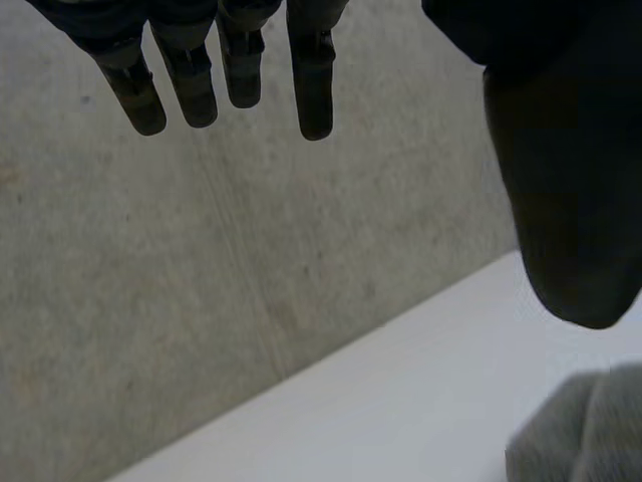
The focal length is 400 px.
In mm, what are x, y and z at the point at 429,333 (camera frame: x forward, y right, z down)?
(625, 171, 142)

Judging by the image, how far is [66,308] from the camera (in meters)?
0.502

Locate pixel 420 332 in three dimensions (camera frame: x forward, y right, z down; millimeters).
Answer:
(643, 161, 144)

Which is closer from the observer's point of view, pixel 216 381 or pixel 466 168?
pixel 216 381

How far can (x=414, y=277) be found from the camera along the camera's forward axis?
0.796m

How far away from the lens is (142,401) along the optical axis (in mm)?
535

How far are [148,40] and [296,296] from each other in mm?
451

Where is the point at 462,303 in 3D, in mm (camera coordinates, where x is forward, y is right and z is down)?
(711, 255, 107)

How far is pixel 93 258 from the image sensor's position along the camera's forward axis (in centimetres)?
52.1

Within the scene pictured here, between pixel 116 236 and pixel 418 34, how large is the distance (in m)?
0.748

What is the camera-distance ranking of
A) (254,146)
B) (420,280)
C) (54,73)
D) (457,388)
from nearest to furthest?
(457,388), (54,73), (254,146), (420,280)

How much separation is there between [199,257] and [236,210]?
0.312 ft

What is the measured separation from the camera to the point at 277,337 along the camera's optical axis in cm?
63.9

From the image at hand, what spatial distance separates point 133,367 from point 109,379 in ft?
0.103

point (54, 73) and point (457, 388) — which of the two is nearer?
point (457, 388)

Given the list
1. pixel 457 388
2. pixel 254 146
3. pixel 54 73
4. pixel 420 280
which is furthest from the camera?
pixel 420 280

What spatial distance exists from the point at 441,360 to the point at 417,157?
45.8cm

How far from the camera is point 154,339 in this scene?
0.550m

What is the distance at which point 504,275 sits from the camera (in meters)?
0.790

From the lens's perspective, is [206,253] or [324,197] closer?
[206,253]

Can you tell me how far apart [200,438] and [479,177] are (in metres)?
0.786

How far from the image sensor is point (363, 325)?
0.723 meters

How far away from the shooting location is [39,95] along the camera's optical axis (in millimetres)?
508
